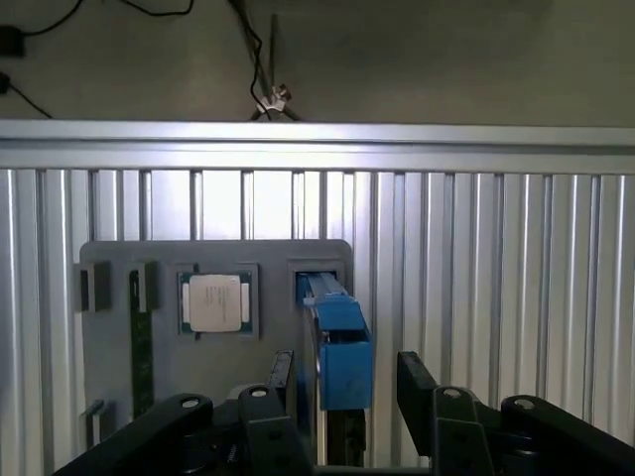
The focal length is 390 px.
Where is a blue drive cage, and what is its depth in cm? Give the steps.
Location: (342, 336)
Edge pixels: (316, 344), (369, 332)
Apparent span = √((369 − 316)² + (344 − 332)²) = 54 px
Real span ≈ 2.1 cm
Distance = focal length × real span ÷ apparent span = 390 × 2.1 ÷ 54 = 15.2 cm
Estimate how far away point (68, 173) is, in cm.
29.6
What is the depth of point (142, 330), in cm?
28.4
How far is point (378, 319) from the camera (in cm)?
30.9
